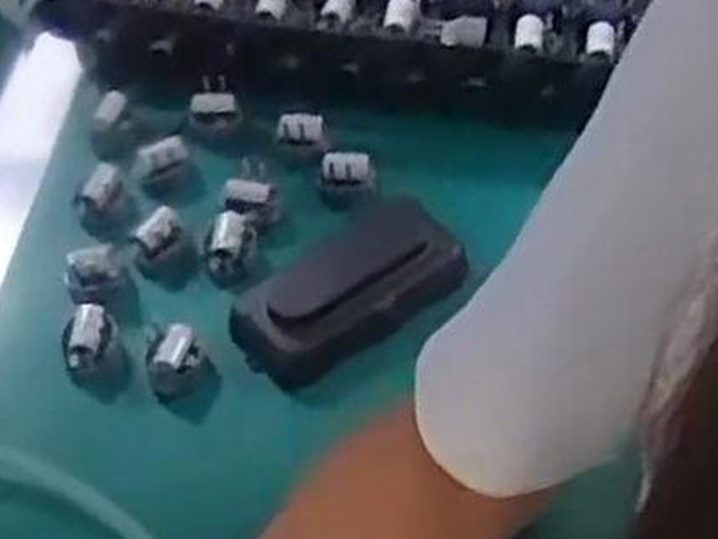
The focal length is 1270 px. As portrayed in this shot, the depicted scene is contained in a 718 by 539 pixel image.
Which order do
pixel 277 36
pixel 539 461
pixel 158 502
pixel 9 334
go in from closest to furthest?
pixel 539 461 < pixel 158 502 < pixel 9 334 < pixel 277 36

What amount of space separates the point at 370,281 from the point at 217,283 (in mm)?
77

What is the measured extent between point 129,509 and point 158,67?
257mm

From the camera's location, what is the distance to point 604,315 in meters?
0.38

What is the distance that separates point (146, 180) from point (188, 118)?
0.138 feet

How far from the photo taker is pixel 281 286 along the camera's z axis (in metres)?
0.56

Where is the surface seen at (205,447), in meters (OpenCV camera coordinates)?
(-0.065, 0.075, 0.540)

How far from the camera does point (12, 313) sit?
584 mm

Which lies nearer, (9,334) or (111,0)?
(9,334)

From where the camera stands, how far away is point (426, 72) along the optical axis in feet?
2.10

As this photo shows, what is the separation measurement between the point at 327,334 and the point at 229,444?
2.47 inches

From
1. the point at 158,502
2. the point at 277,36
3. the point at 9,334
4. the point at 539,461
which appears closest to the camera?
the point at 539,461

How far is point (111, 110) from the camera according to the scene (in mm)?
647

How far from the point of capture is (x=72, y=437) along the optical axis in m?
0.54

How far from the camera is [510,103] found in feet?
2.12

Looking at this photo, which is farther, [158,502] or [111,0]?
[111,0]

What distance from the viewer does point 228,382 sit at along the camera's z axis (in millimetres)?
560

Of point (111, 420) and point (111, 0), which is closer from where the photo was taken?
point (111, 420)

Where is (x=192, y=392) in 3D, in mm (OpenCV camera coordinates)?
(-73, 53, 555)

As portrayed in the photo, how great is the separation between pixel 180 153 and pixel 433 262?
141mm

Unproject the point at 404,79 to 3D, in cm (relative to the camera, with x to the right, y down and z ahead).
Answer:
(2.3, -9.7, 64.8)

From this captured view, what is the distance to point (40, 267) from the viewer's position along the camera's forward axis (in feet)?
1.99

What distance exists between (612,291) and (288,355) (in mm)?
212
